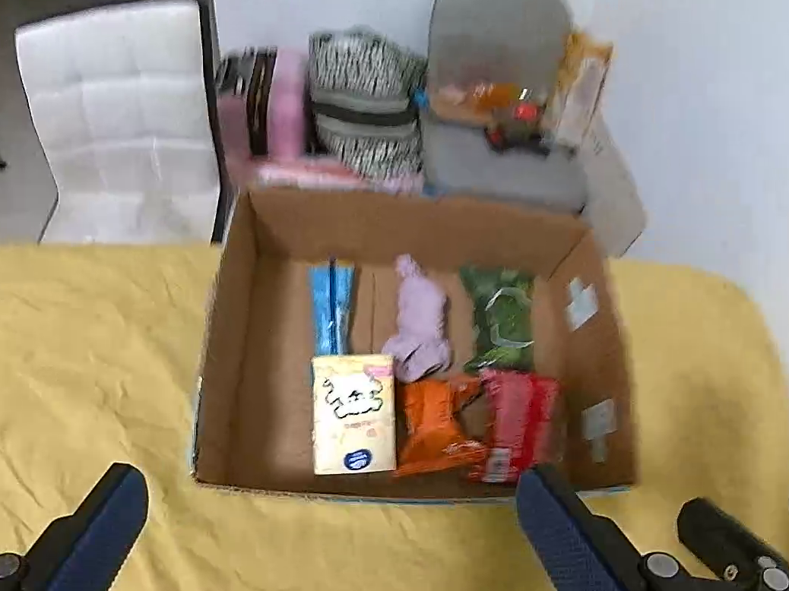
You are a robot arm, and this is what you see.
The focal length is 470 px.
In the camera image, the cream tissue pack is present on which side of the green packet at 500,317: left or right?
Left
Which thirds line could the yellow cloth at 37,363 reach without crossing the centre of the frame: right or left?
Left
